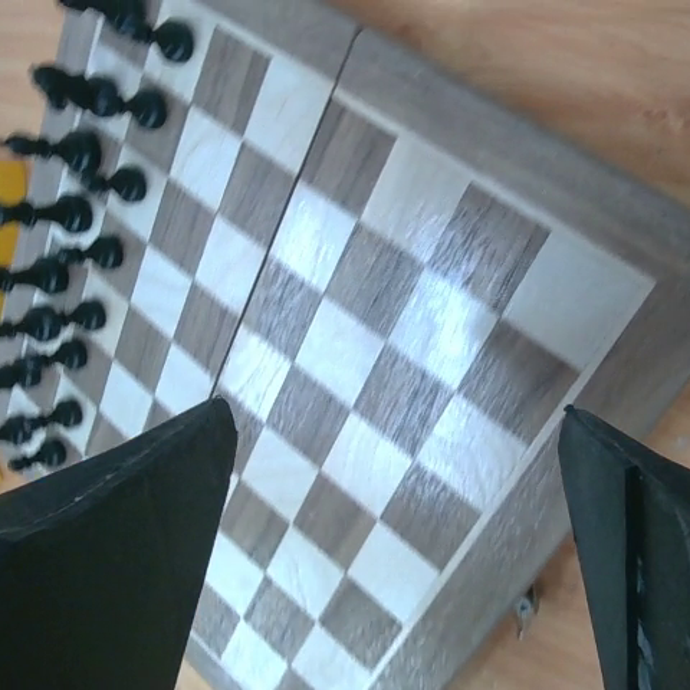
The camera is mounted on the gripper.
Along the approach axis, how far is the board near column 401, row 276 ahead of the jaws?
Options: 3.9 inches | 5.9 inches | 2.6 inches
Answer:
2.6 inches
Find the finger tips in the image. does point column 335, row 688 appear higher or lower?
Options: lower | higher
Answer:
lower
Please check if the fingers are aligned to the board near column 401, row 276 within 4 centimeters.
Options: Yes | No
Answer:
Yes
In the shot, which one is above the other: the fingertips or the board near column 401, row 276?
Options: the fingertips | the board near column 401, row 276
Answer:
the board near column 401, row 276
